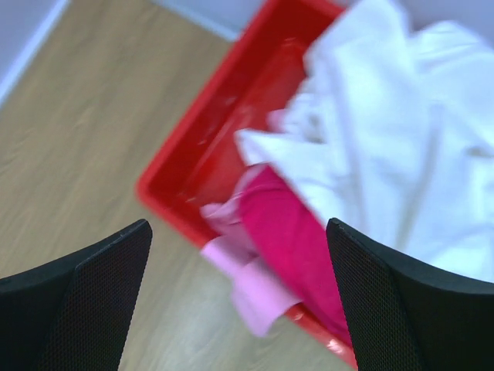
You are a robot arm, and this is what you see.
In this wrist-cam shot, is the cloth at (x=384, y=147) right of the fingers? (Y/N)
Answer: Y
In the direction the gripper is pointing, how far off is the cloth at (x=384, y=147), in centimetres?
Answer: around 9.4 cm
